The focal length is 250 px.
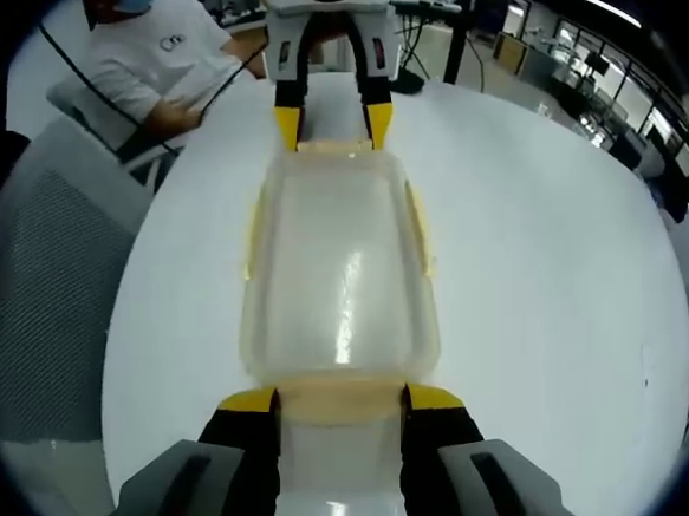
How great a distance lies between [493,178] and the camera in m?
0.214

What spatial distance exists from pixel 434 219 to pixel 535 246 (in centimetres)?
10.4

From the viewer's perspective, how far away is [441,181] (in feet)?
0.680

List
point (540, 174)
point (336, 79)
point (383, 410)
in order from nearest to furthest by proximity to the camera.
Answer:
point (383, 410)
point (540, 174)
point (336, 79)

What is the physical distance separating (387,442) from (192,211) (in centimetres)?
23.3

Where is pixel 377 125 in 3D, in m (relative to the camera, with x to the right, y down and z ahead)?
(0.027, -0.106, 0.179)

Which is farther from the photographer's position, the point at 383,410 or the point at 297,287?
the point at 297,287

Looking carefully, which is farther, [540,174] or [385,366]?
[540,174]

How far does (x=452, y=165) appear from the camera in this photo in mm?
218

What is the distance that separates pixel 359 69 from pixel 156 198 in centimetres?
23.1

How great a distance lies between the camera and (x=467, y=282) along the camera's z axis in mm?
162

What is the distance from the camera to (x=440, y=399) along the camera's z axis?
3.44 inches

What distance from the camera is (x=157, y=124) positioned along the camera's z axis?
14.75 inches

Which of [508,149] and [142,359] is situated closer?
[142,359]

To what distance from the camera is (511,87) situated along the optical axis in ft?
7.211

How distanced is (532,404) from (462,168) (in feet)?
0.713

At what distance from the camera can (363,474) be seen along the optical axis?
0.346 feet

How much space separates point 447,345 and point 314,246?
0.107 meters

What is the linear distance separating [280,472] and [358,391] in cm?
7.4

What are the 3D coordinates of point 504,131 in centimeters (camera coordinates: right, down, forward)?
(22.4, -18.0, 26.6)

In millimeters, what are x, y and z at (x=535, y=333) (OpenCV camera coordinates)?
(145, 55, 142)

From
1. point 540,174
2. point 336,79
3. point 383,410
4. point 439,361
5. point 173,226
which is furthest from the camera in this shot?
point 336,79

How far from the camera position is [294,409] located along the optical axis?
0.113 metres
